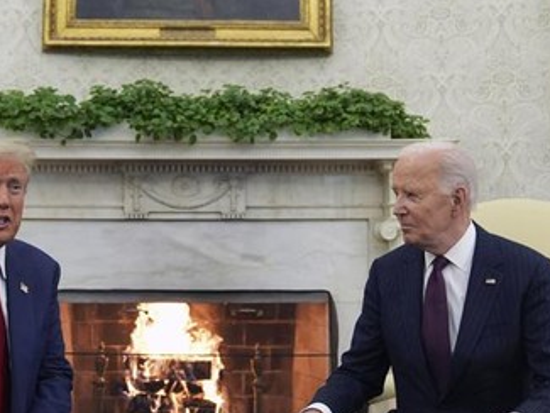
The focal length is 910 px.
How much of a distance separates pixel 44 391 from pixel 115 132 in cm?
226

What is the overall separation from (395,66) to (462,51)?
37 centimetres

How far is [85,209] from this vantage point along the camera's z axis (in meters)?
4.65

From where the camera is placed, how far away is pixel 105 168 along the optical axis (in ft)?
15.2

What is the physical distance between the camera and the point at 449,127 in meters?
5.07

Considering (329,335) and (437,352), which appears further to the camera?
(329,335)

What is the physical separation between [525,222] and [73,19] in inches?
111

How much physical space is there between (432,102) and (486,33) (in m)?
0.47

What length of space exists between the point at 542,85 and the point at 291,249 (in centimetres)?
162

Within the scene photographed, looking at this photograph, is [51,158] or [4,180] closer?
[4,180]

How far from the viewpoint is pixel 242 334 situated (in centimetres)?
473

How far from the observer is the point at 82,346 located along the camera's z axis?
15.1 feet

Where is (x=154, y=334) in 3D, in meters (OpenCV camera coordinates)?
(-0.62, 0.66, 4.68)

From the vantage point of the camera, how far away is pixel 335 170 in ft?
15.6

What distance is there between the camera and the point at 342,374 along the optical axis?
9.13 ft

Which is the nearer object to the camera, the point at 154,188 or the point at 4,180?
the point at 4,180

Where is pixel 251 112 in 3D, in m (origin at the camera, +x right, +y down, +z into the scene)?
(-0.12, -0.48, 4.64)

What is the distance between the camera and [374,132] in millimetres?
4701

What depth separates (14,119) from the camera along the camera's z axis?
4455 millimetres

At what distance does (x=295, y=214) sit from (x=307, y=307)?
480 millimetres

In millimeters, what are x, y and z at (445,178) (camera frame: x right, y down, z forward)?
(464, -78, 2578)
